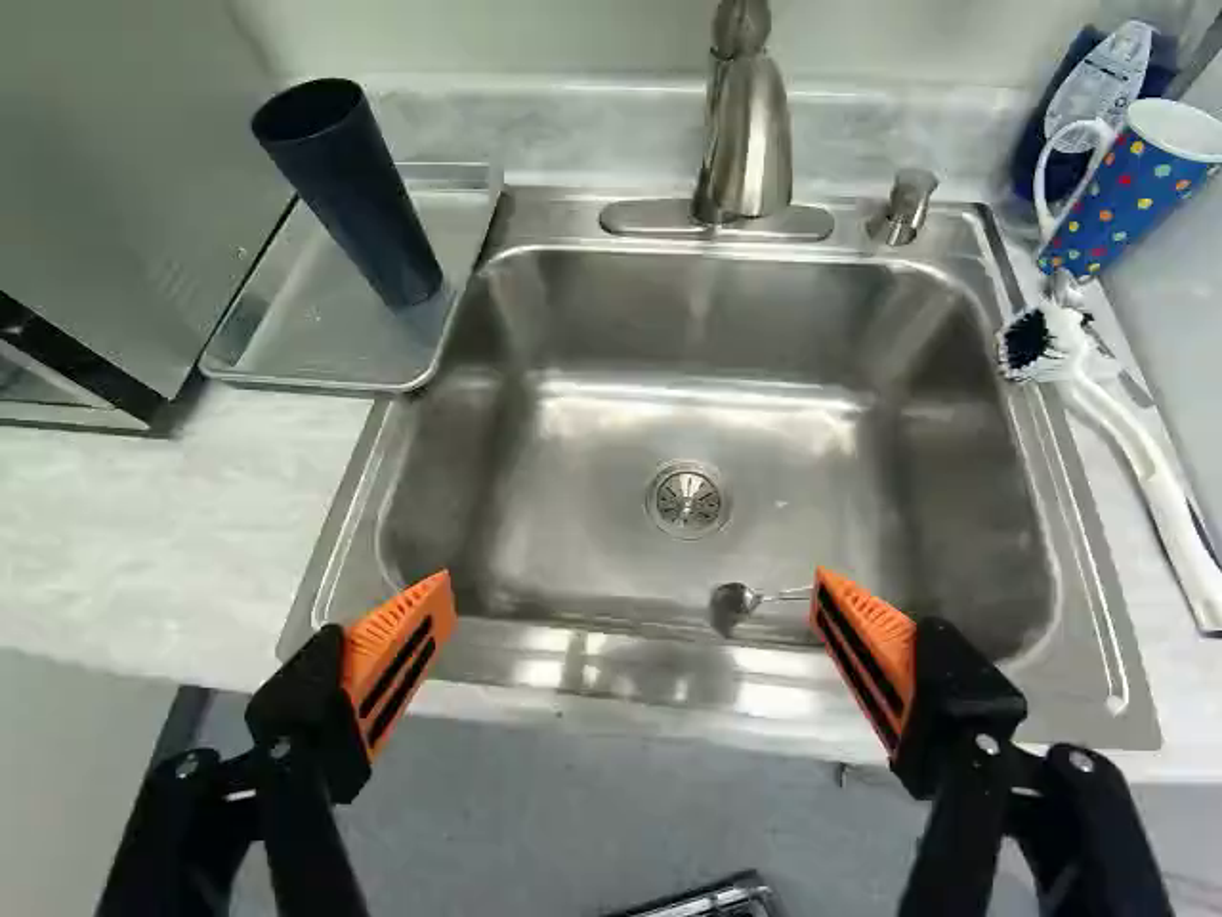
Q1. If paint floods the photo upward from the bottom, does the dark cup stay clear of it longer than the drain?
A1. yes

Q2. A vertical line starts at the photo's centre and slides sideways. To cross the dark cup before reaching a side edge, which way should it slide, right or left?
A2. left

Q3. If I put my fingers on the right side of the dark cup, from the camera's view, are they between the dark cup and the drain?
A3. yes

